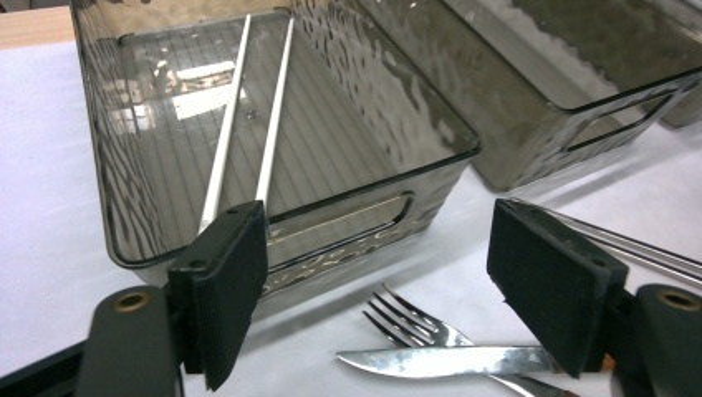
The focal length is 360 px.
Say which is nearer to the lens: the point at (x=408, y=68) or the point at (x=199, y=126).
The point at (x=408, y=68)
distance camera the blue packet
I don't see the blue packet anywhere in the frame.
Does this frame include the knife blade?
Yes
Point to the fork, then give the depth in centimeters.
(x=414, y=323), 18.5 centimetres
